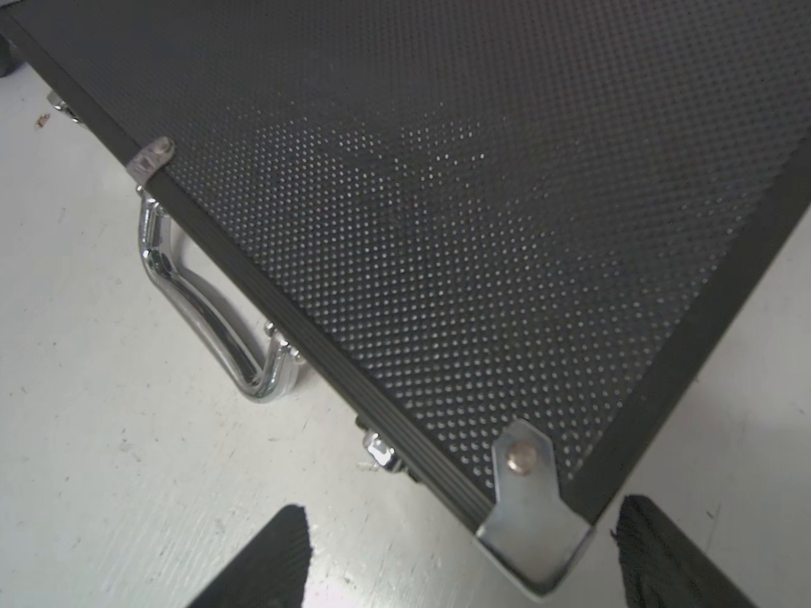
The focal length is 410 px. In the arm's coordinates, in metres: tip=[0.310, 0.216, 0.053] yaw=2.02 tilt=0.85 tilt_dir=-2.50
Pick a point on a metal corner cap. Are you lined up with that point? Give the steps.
Metal corner cap: at (533, 516)
Spot straight below the gripper: (440, 520)
Error right in the picture ≈ 0.021 m
Error up in the picture ≈ 0.003 m
Picture right, in the arm's axes = (cos(yaw), sin(yaw)) = (cos(2.02), sin(2.02)) = (-0.434, 0.901)
Picture up, in the arm's axes = (-sin(yaw), cos(yaw)) = (-0.901, -0.434)
Move = error right × picture right + error up × picture up = 0.021 × (-0.434, 0.901) + 0.003 × (-0.901, -0.434) = (-0.012, 0.018) m
Goal = tip + move = (0.310, 0.216) + (-0.012, 0.018) = (0.298, 0.234) m
Length of the move = √((-0.012)² + 0.018²) = 0.022 m
Lined up (within 0.02 m)? 0.022 ≥ 0.02, so no
